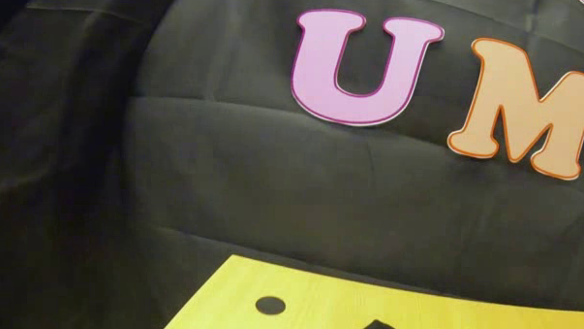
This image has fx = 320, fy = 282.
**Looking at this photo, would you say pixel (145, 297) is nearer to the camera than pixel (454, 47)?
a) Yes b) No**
b) No

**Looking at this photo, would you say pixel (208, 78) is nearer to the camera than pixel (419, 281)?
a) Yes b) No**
b) No

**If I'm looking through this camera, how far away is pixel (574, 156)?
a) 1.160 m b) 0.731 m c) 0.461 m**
c) 0.461 m

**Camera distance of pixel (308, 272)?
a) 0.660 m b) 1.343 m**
a) 0.660 m

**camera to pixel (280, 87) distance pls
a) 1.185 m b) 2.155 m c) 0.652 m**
c) 0.652 m

